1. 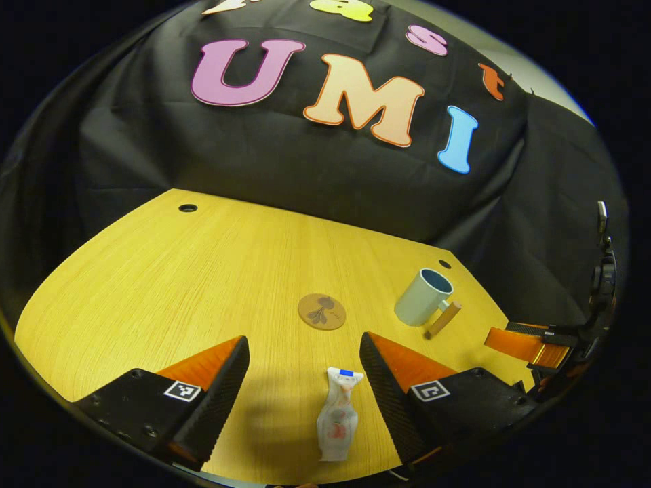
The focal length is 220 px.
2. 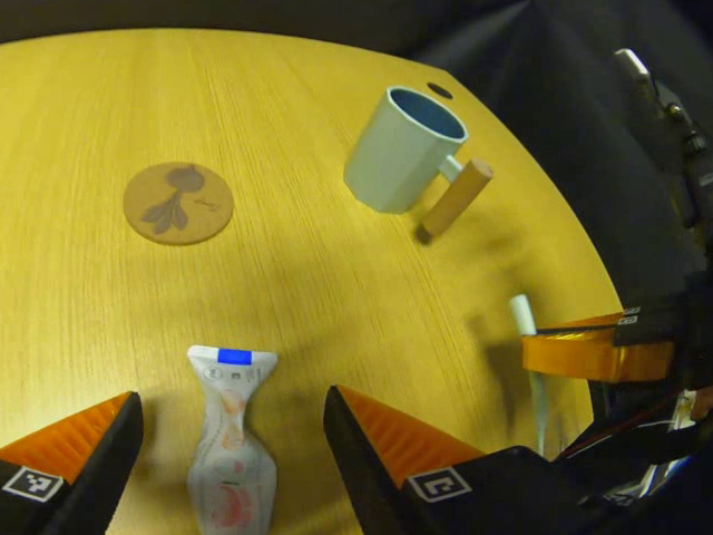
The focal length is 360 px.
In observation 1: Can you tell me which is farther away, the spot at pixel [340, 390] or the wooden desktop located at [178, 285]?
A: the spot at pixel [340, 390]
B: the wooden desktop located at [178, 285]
B
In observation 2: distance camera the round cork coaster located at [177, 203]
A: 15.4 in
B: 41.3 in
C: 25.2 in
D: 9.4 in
D
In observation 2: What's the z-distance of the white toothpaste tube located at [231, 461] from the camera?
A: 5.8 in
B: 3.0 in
A
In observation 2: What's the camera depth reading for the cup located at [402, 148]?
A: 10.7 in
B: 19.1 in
A
